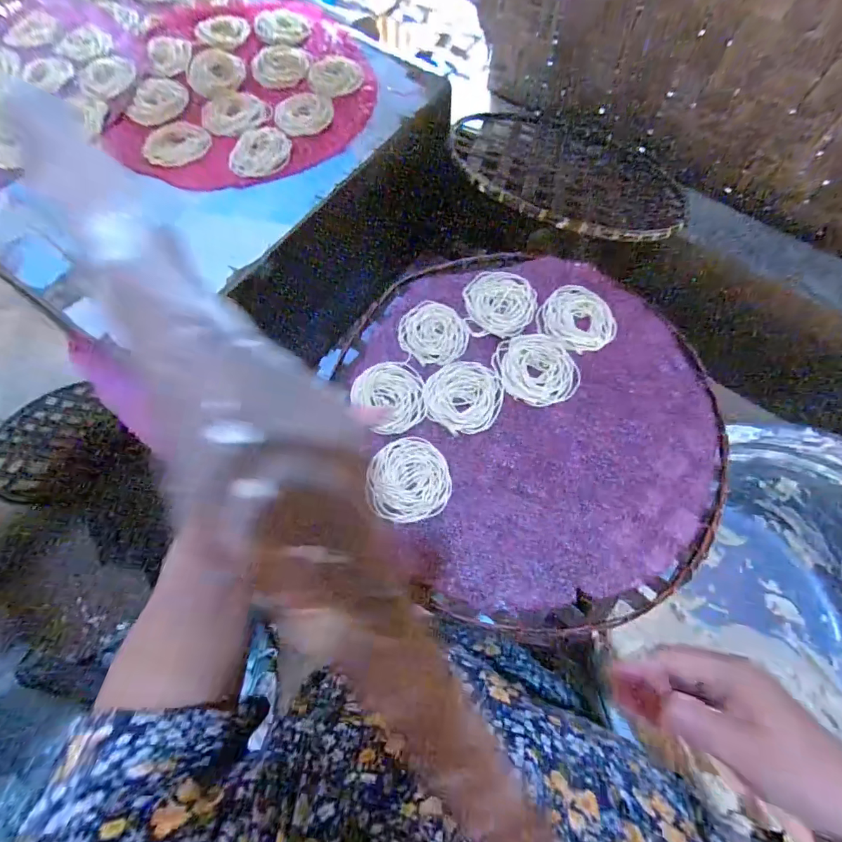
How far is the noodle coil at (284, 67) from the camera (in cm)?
55.8
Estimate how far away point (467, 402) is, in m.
0.43
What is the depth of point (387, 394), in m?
0.42
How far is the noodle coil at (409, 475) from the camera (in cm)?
39.6
